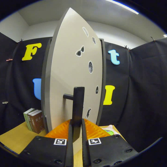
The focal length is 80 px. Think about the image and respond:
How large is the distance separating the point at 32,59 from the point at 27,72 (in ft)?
0.677

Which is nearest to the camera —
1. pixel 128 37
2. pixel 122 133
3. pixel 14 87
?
pixel 14 87

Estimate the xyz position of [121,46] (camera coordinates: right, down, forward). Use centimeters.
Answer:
(73.1, -80.0, 115.4)

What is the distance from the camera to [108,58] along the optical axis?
3.591ft

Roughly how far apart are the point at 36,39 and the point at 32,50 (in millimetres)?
233

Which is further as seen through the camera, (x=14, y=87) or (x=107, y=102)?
(x=107, y=102)

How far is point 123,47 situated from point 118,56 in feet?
1.053

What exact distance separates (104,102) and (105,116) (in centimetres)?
28.2

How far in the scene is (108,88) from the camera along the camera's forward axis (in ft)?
3.624

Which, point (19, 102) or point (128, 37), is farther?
point (128, 37)

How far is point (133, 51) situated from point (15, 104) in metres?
2.143

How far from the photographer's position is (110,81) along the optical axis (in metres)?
1.109

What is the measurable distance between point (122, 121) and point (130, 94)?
1.914 feet

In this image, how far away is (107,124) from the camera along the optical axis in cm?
112.2

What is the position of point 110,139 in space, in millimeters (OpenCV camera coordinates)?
(30, 64, 53)

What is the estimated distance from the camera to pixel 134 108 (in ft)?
3.038

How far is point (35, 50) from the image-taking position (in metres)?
0.800

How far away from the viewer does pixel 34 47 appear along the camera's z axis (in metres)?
0.800

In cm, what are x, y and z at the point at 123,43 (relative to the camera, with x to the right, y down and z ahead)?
(84.1, -95.3, 119.8)

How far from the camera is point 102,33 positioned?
1131 millimetres

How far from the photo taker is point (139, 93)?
89.9 centimetres

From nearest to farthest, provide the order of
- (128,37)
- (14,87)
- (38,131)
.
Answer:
(38,131) → (14,87) → (128,37)

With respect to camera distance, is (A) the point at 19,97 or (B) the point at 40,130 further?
(A) the point at 19,97
